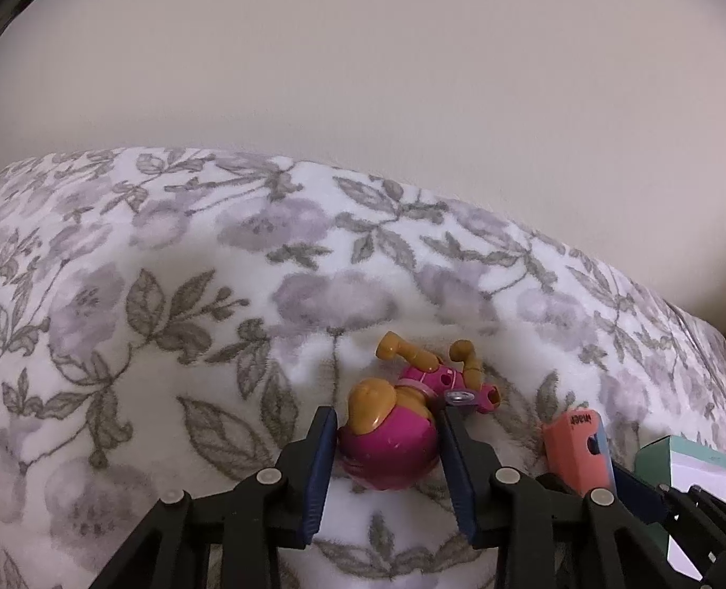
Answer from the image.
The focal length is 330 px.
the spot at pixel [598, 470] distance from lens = 11.1 cm
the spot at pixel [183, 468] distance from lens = 10.8 cm
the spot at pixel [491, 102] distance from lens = 22.6 cm
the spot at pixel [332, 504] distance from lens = 11.1 cm
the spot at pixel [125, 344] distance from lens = 13.7 cm
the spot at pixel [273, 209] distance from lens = 22.1 cm
